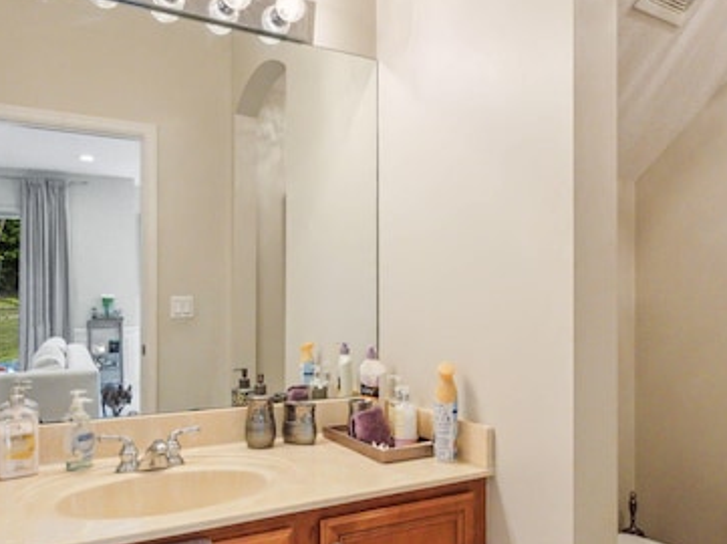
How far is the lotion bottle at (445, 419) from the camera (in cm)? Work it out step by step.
Edge pixels: (446, 363), (445, 462)
True size ~ 25.9 cm
Size in pixels = sqrt((446 - 445)**2 + (462 - 363)**2) = 99 px
Focal length ~ 600 px
Distance from the camera = focal length * true size / size in pixels = 600 * 25.9 / 99 = 157.0 cm
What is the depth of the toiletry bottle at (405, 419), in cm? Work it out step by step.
Edge pixels: (399, 384), (407, 445)
True size ~ 17.3 cm
Size in pixels = sqrt((407 - 399)**2 + (445 - 384)**2) = 62 px
Distance from the camera = focal length * true size / size in pixels = 600 * 17.3 / 62 = 167.4 cm
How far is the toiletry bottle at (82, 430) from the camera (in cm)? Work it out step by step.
Edge pixels: (81, 390), (79, 470)
True size ~ 20.2 cm
Size in pixels = sqrt((81 - 79)**2 + (470 - 390)**2) = 80 px
Distance from the camera = focal length * true size / size in pixels = 600 * 20.2 / 80 = 151.5 cm
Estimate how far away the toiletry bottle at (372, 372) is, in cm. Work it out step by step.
Edge pixels: (376, 349), (362, 395)
True size ~ 15.1 cm
Size in pixels = sqrt((376 - 362)**2 + (395 - 349)**2) = 48 px
Distance from the camera = focal length * true size / size in pixels = 600 * 15.1 / 48 = 188.8 cm
